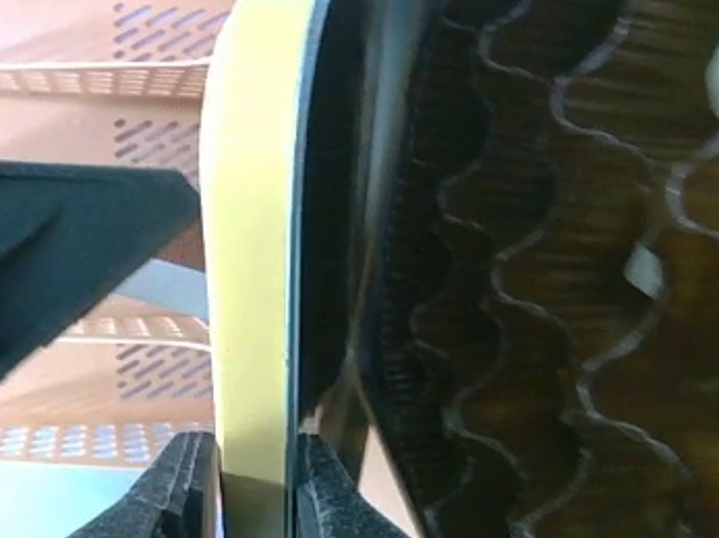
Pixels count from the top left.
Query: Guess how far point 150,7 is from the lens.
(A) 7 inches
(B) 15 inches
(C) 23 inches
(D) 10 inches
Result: C
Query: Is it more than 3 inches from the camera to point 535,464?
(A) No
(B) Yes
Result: B
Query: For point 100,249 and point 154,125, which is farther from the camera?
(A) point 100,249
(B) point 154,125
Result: B
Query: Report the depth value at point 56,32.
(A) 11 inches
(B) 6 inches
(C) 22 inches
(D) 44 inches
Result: C
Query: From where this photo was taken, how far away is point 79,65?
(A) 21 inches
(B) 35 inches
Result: A
